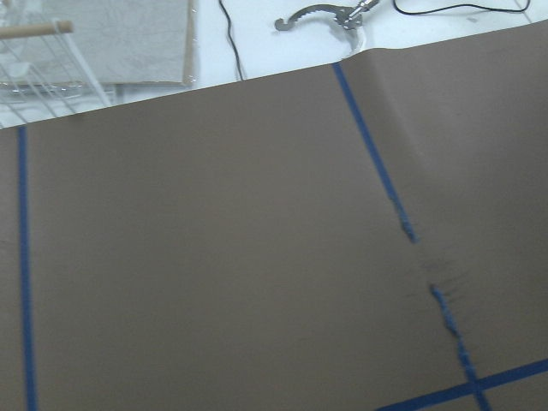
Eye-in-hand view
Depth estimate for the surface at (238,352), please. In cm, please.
38.3 cm.
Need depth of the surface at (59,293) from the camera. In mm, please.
Approximately 405 mm.
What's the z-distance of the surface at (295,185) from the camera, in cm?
Its depth is about 45.2 cm.
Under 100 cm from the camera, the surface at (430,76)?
Yes
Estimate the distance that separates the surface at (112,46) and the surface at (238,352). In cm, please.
The distance is about 54.5 cm.
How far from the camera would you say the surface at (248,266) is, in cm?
About 41.6 cm.
